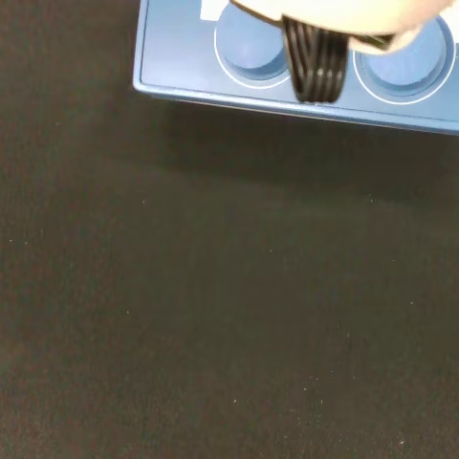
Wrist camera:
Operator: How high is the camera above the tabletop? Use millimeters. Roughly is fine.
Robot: Around 250 mm.
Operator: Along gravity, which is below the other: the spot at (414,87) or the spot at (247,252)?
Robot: The spot at (247,252).
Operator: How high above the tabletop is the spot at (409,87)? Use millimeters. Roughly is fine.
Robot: Around 37 mm.
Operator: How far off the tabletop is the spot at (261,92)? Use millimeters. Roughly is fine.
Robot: Around 32 mm.
